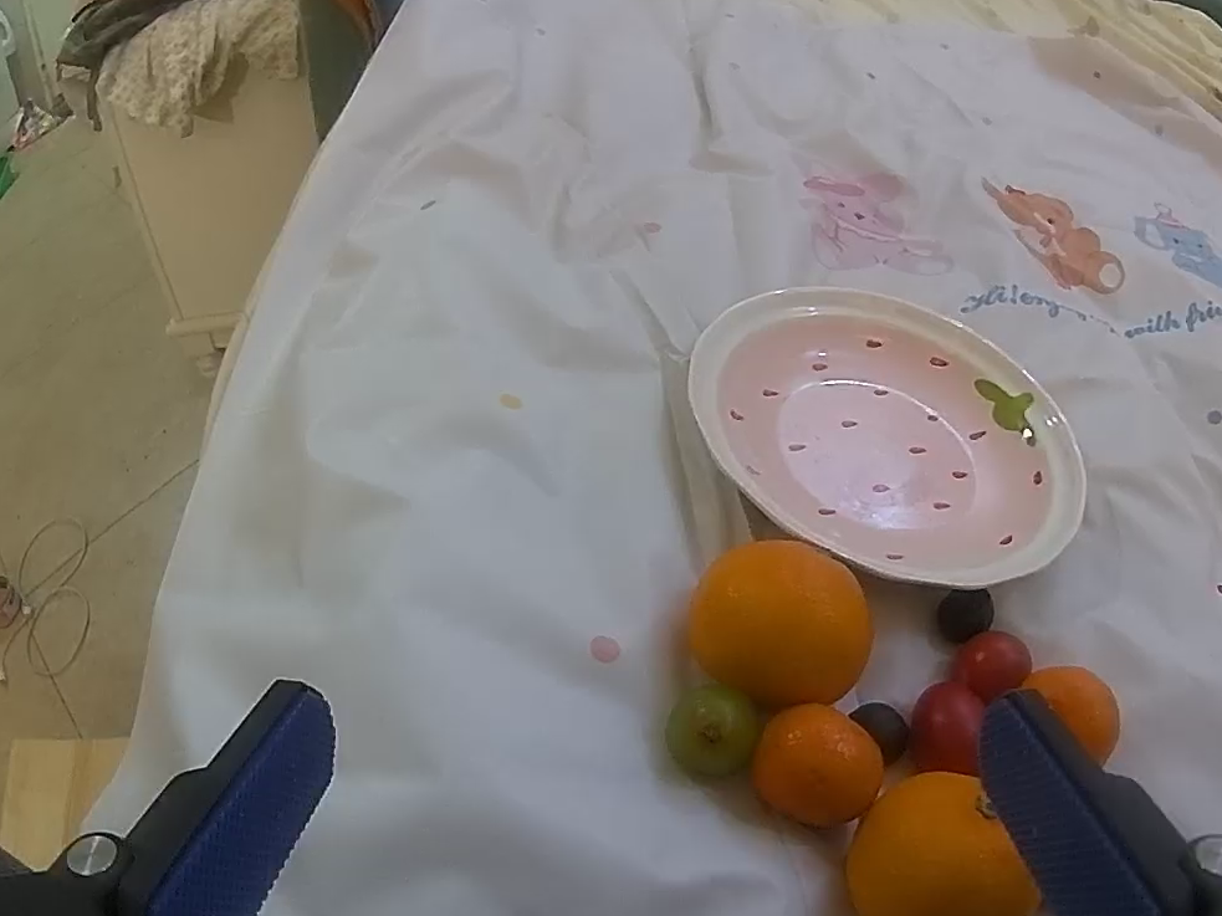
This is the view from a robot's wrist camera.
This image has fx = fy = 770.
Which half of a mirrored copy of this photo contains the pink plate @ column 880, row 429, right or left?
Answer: left
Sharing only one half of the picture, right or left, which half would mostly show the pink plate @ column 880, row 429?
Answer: right
